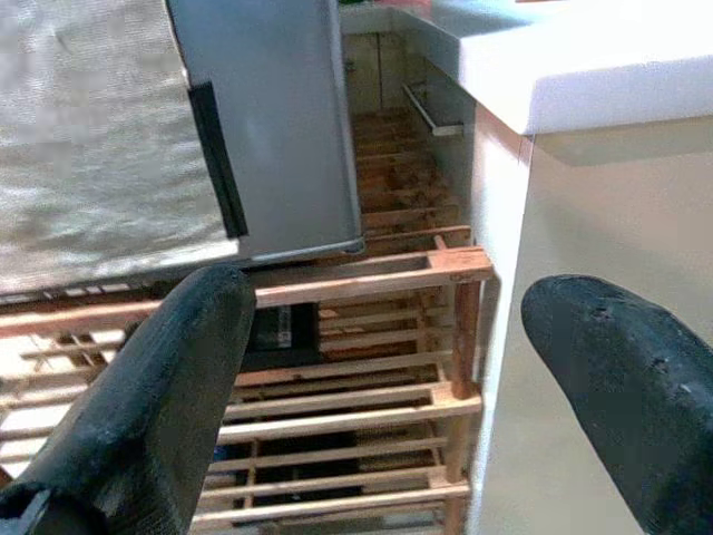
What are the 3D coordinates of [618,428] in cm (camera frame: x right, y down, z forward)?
(4.4, 2.8, 7.5)

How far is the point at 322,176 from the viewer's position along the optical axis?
331mm

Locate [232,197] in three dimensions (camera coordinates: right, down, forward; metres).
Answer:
(-0.091, -0.046, 0.330)

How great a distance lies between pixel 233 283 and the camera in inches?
3.64

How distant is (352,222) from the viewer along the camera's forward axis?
357 mm

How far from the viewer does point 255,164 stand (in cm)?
31.8

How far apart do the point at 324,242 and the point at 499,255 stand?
0.451 ft

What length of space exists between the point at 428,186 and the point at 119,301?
33.1 centimetres

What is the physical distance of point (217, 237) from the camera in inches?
13.64

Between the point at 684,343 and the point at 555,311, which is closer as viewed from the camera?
the point at 684,343

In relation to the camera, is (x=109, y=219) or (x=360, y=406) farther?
(x=360, y=406)

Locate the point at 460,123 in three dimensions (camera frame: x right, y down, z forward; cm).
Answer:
(9.2, -12.1, 39.5)

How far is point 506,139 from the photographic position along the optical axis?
300mm

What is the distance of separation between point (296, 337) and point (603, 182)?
1.192ft

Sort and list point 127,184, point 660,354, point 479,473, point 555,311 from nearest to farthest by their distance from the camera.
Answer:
point 660,354, point 555,311, point 127,184, point 479,473

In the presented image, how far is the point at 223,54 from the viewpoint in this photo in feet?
0.915

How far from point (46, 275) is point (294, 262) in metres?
0.200

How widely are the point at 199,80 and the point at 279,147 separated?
0.212ft

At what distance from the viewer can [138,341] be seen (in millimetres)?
68

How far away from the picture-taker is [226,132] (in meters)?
0.304

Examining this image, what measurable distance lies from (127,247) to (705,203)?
1.338ft

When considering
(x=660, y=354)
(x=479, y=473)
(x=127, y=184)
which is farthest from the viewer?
(x=479, y=473)
